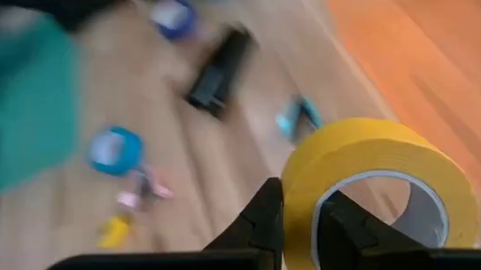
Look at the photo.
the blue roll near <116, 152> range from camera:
365 mm.
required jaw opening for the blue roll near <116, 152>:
75 mm.
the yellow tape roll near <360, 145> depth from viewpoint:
86 mm.
